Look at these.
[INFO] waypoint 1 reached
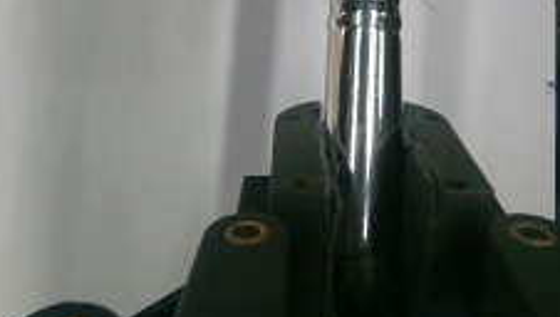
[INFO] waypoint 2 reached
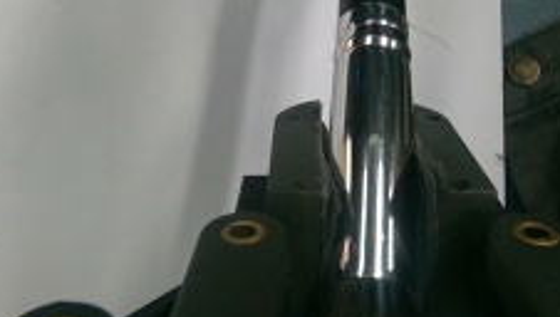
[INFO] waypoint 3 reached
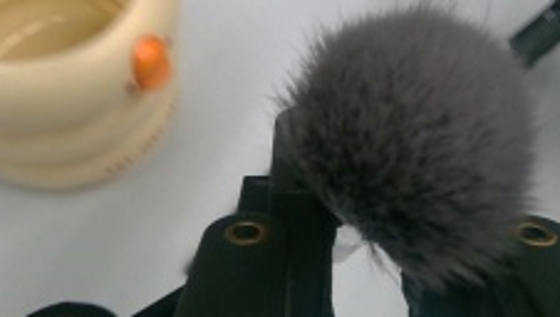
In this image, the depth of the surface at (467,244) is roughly 7 cm.
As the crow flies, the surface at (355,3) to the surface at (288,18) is 4 cm.
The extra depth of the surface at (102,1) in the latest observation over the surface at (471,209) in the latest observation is 18 cm.
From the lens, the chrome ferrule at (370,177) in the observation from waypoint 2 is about 9 cm away.
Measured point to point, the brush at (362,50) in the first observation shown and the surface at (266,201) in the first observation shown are 3 cm apart.
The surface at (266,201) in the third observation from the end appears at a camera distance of 9 cm.
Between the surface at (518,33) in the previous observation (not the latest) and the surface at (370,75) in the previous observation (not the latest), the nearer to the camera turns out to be the surface at (370,75) in the previous observation (not the latest).
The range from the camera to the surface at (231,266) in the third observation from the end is 7 cm.
